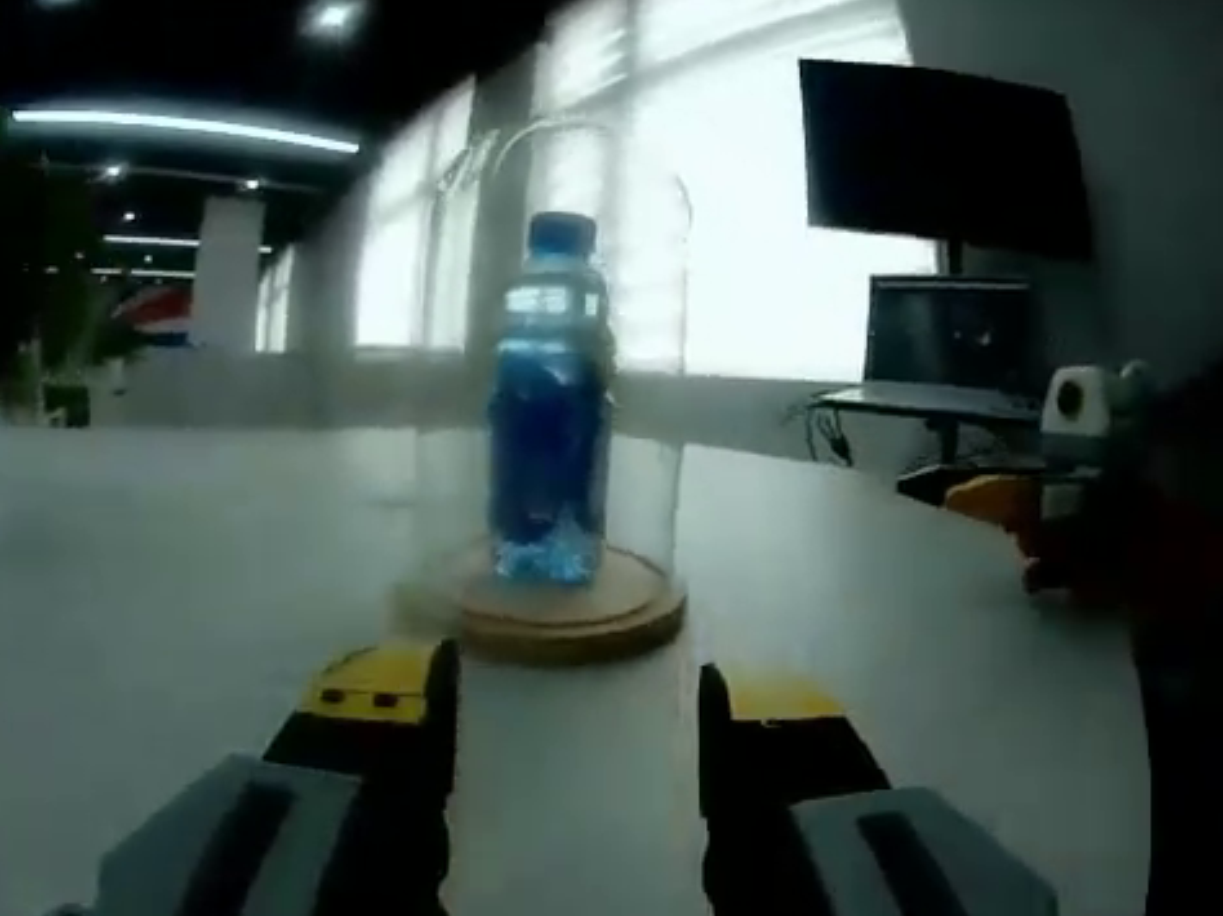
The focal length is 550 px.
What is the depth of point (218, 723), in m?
0.158
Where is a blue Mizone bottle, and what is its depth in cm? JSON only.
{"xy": [553, 359], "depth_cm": 28.5}
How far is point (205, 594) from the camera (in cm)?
27.3
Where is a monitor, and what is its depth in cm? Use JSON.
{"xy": [914, 153], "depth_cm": 84.3}
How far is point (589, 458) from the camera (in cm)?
30.1
